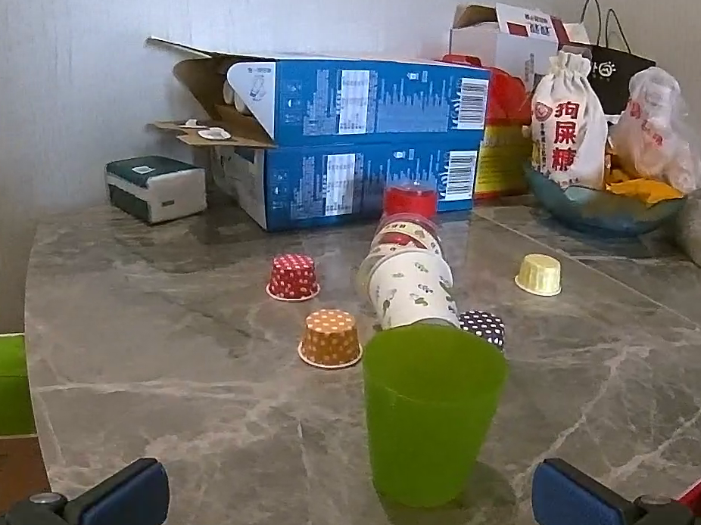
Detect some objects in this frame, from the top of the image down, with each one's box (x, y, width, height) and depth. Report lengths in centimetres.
- white drawstring bag: [530, 51, 78, 139], 65.4 cm
- blue cardboard box: [157, 54, 332, 177], 60.9 cm
- blue glass bowl: [525, 166, 161, 70], 67.1 cm
- white patterned paper cup: [369, 250, 90, 79], 40.9 cm
- red paper baking cup: [266, 253, 53, 48], 50.3 cm
- yellow paper baking cup: [515, 254, 46, 43], 53.6 cm
- black polka dot baking cup: [460, 310, 45, 41], 41.8 cm
- green plastic cup: [363, 323, 144, 185], 29.7 cm

